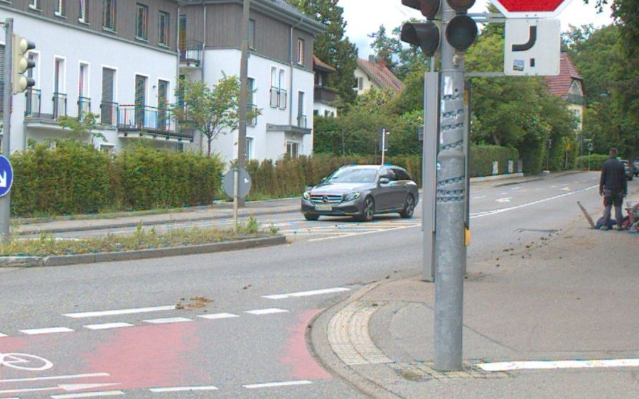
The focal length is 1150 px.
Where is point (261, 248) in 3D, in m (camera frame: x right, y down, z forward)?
(-1.07, 0.84, 20.94)

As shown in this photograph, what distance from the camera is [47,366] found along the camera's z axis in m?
8.74

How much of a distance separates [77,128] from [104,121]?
872cm

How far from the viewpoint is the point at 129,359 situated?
9249 mm

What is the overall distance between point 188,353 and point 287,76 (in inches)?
2230

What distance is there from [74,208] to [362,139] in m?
33.5

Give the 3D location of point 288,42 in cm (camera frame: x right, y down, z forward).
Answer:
(-177, -859, 6576)

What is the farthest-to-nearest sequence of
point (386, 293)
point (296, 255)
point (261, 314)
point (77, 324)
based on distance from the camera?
point (296, 255), point (386, 293), point (261, 314), point (77, 324)

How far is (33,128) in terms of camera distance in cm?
4225

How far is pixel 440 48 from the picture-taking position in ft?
29.3

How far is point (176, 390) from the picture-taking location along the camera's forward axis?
792cm

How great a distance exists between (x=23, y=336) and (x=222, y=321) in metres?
2.15

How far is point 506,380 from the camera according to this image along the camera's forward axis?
864 centimetres

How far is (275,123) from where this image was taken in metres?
64.0

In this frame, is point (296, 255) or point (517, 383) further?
point (296, 255)

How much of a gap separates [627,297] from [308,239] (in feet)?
35.0

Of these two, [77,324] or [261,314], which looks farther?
[261,314]

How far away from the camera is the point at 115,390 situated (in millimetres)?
7859

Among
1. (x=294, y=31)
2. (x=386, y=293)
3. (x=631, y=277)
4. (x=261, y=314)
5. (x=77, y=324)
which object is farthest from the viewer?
(x=294, y=31)

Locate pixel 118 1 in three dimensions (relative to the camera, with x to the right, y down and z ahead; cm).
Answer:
(-856, -802, 4822)

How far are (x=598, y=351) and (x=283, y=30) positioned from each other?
2219 inches

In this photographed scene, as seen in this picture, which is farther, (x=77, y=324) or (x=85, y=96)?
(x=85, y=96)

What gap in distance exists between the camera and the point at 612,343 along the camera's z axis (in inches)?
406
